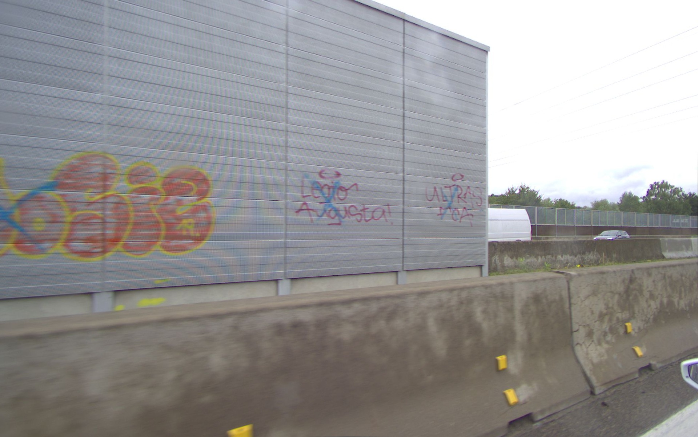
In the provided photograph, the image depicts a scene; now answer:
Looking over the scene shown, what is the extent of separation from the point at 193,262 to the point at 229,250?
1.43 ft

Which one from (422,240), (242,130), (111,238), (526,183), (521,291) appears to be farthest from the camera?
(526,183)

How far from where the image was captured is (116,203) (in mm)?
3825

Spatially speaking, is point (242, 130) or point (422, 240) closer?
point (242, 130)

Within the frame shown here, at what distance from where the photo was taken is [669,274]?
4410 mm

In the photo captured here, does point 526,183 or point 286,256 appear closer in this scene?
point 286,256

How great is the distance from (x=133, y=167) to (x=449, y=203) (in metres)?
4.79

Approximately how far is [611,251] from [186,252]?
55.1 ft

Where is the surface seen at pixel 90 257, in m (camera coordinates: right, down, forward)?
(-2.71, 0.36, 3.71)

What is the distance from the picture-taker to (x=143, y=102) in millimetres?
3951

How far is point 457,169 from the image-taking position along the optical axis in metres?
6.42

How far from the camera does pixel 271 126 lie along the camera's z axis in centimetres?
471

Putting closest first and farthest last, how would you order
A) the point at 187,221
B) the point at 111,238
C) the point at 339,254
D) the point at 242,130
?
the point at 111,238
the point at 187,221
the point at 242,130
the point at 339,254

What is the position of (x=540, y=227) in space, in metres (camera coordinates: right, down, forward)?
(11.72, 0.38, 22.24)

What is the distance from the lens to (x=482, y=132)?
6768 millimetres

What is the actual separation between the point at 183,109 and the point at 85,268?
1926mm

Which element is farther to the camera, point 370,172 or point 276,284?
point 370,172

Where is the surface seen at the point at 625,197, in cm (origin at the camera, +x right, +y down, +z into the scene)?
(5701, -476, 7444)

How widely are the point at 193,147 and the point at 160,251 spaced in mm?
1209

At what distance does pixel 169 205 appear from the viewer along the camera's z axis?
13.4 feet

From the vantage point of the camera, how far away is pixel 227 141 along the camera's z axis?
4366mm

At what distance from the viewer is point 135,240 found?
392 cm

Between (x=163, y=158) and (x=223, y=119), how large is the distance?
83cm
